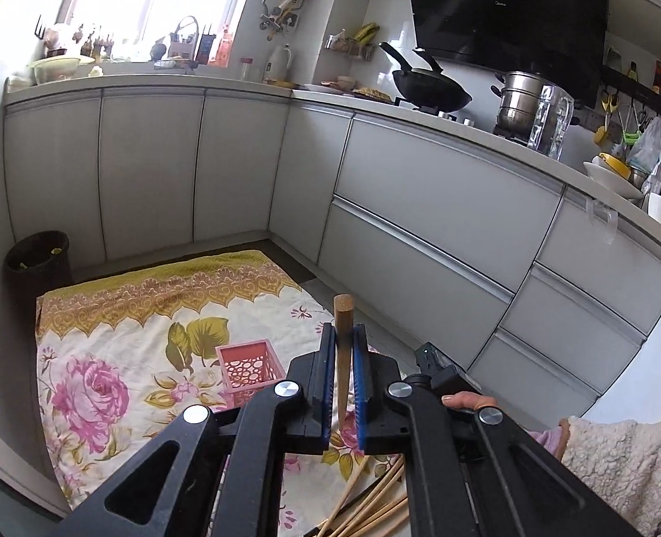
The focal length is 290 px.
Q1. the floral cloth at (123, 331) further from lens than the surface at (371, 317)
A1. No.

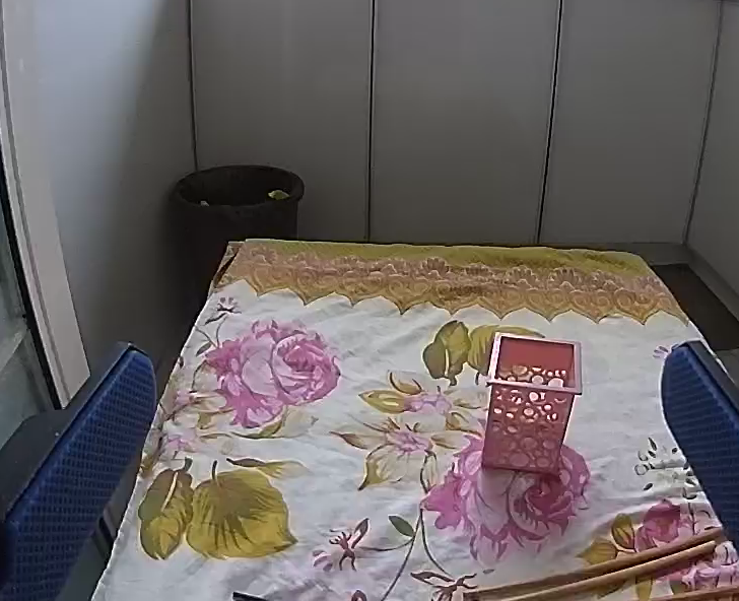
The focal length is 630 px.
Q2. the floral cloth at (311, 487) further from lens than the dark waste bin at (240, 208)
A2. No.

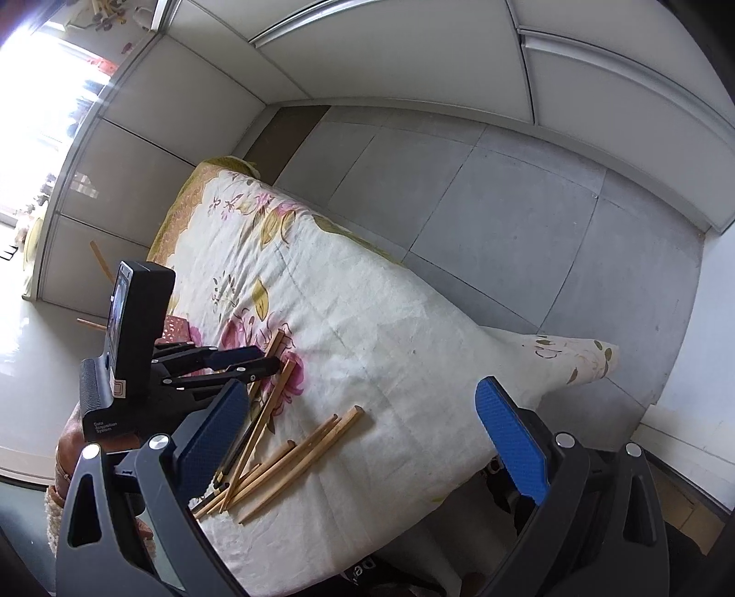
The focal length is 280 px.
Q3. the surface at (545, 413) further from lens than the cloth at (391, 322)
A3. Yes.

